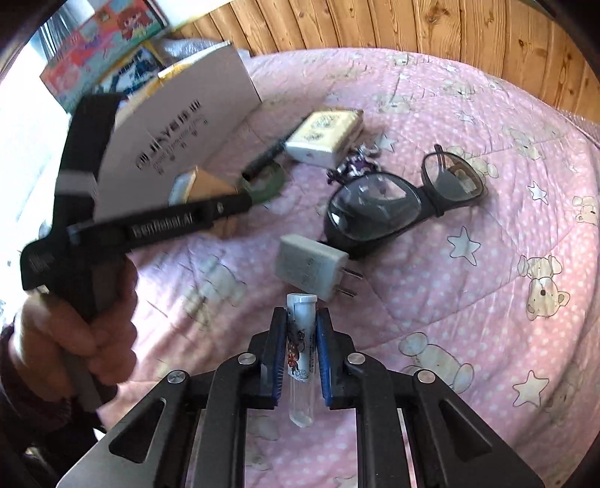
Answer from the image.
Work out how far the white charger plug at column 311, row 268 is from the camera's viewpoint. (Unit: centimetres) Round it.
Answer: 14 cm
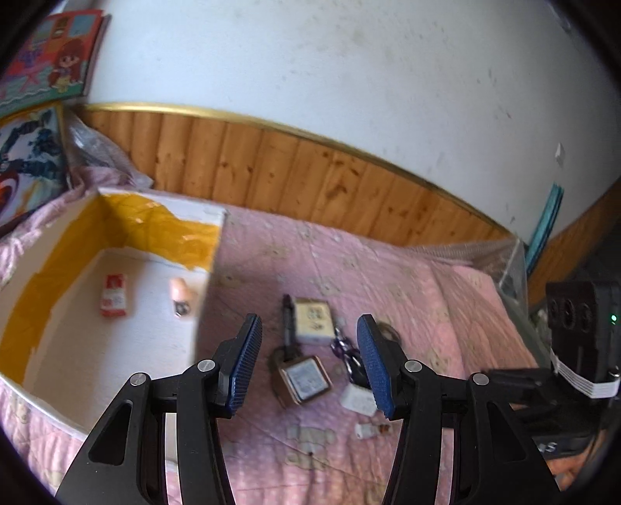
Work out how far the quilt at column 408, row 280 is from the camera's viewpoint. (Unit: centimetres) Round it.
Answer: 58 cm
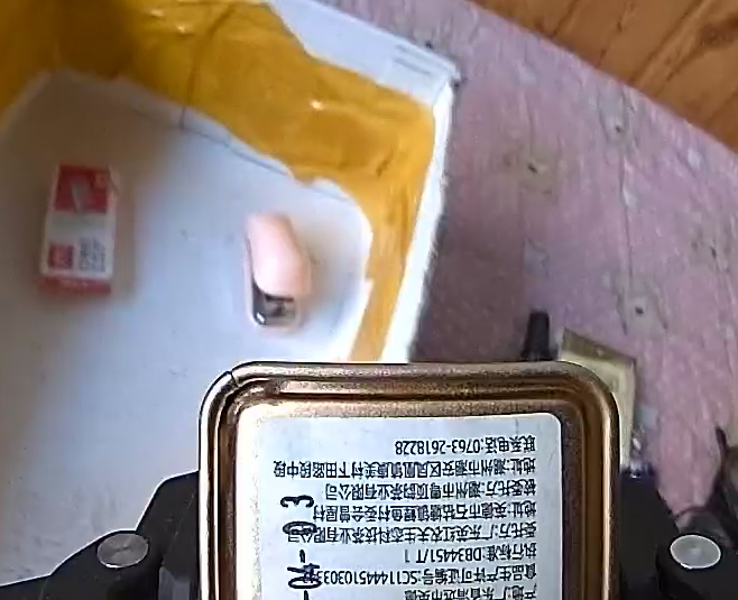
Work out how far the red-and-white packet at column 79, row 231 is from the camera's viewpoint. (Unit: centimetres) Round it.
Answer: 32 cm
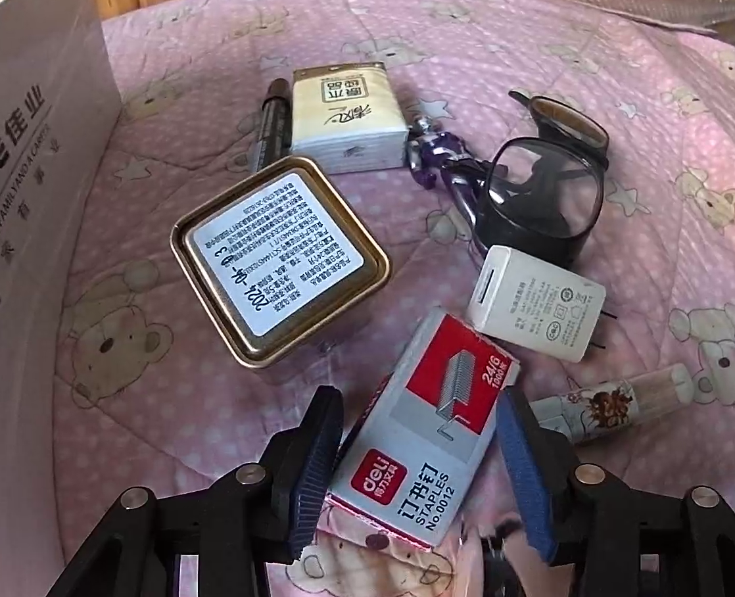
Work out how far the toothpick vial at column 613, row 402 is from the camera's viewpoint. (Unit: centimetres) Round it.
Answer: 13 cm
